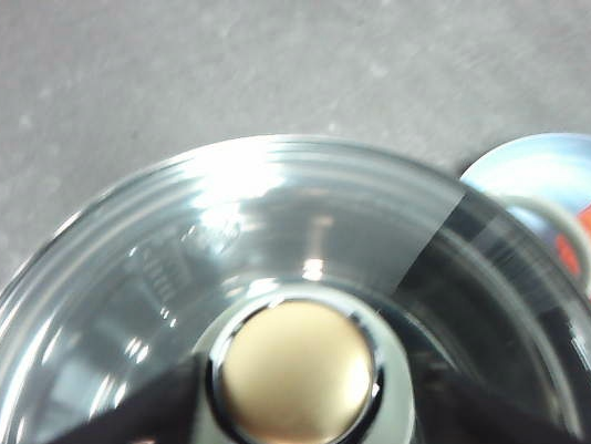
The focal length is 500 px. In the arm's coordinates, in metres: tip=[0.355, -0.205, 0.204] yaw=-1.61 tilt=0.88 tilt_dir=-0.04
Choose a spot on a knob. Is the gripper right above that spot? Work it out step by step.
Knob: at (296, 378)
Going straight down, the gripper lands at: (310, 368)
Gap right in the image ≈ -0.004 m
Gap up in the image ≈ -0.005 m
Image right, in the arm's axes = (cos(yaw), sin(yaw)) = (cos(-1.61), sin(-1.61)) = (-0.039, -0.999)
Image up, in the arm's axes = (-sin(yaw), cos(yaw)) = (0.999, -0.039)
Move = gap right × image right + gap up × image up = -0.004 × (-0.039, -0.999) + (-0.005) × (0.999, -0.039) = (-0.005, 0.004) m
Target = tip + move = (0.355, -0.205) + (-0.005, 0.004) = (0.350, -0.201) m
Distance to move = √((-0.005)² + 0.004²) = 0.006 m
Lined up (within 0.02 m)? 0.006 < 0.02, so yes
